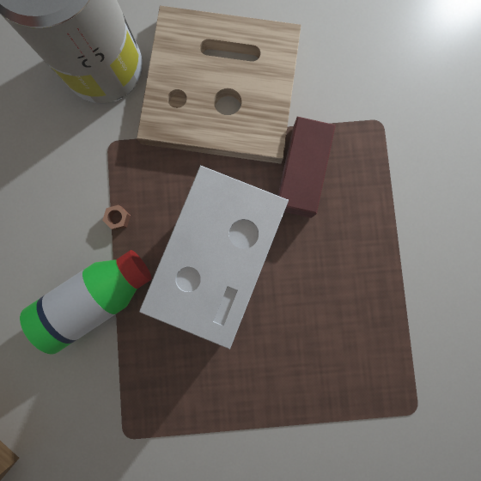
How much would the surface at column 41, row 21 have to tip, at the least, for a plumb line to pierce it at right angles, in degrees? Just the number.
47
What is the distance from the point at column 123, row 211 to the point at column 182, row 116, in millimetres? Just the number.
99
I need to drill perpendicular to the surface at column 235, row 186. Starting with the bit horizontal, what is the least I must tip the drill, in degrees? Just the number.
90
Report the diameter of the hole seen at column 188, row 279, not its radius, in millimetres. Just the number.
17
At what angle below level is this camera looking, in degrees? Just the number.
85
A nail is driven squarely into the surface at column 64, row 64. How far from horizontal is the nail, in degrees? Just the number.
0
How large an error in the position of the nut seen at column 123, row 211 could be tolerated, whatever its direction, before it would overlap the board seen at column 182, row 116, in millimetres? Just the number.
61
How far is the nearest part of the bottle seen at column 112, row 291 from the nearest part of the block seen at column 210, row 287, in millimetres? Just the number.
13
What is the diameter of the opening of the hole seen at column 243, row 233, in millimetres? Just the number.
21
